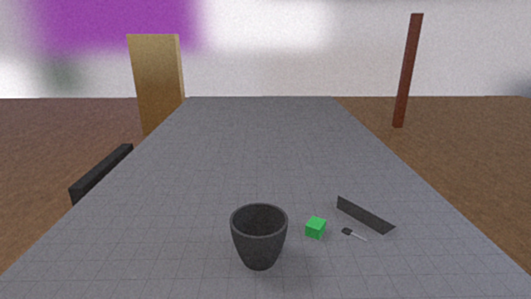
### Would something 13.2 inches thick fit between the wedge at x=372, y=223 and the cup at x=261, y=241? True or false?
False.

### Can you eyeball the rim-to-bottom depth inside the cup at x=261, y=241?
~3.2 inches.

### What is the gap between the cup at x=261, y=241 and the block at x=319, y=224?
~2.6 inches.

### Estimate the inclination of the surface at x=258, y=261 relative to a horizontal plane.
~74 degrees.

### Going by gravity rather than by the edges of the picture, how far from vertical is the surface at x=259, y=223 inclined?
~12 degrees.

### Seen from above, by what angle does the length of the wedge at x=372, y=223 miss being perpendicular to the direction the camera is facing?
~54 degrees.

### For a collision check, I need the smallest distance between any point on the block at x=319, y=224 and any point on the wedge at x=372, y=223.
~3.1 inches.

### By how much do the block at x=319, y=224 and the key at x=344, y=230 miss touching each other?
~1.2 inches.

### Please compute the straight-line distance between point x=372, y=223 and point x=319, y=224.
~4.5 inches.

